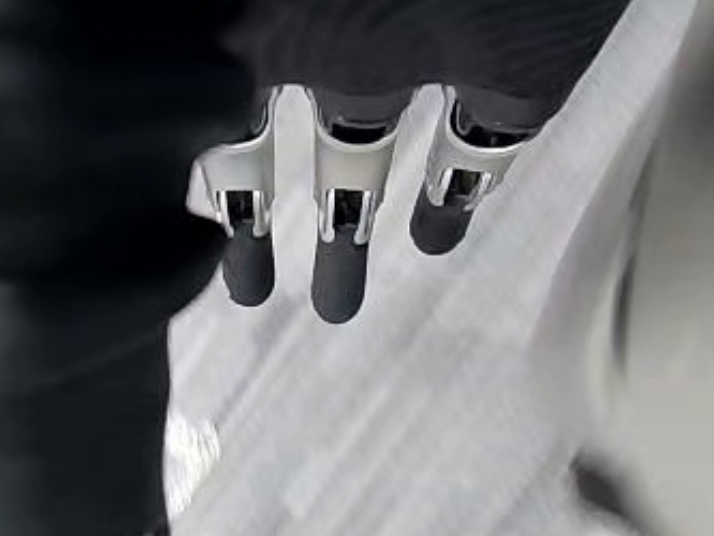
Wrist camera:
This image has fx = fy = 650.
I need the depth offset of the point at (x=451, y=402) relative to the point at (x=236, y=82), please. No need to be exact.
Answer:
Around 21 inches.
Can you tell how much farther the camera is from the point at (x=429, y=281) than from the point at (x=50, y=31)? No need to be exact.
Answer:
Around 23 inches.
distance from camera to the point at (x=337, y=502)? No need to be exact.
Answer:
Around 24 inches.
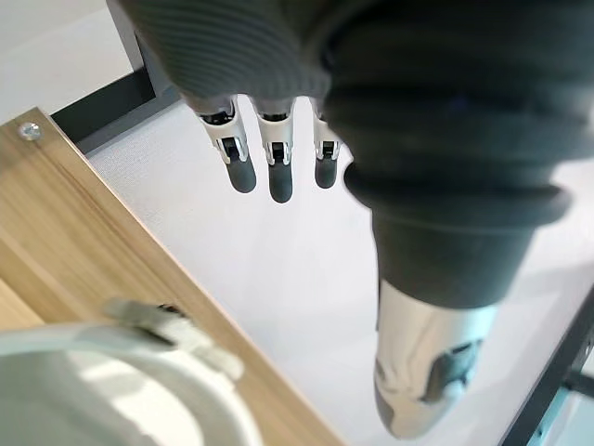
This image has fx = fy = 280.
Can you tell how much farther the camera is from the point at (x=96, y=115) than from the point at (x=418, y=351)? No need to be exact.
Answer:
Around 4 inches.
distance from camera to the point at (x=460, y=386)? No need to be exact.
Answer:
Around 3 inches.
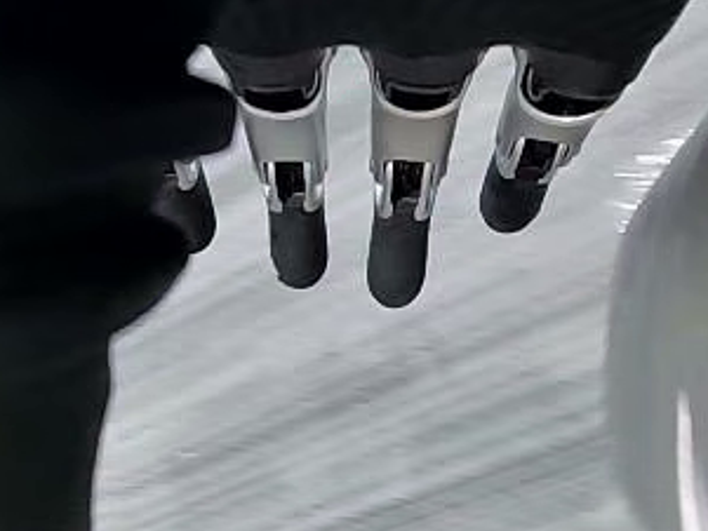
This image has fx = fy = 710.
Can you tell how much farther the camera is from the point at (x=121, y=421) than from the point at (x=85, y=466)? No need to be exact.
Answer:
Around 27 inches.
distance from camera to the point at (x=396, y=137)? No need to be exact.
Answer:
Around 5 inches.
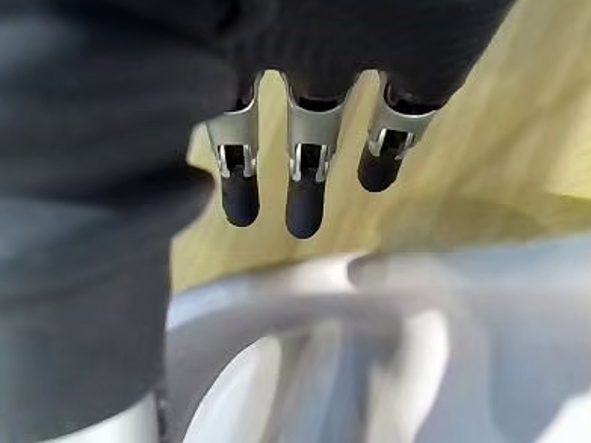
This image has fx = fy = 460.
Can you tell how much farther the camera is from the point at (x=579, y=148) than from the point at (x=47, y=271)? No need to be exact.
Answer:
Around 3 inches.
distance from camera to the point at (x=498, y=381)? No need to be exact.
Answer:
Around 5 inches.
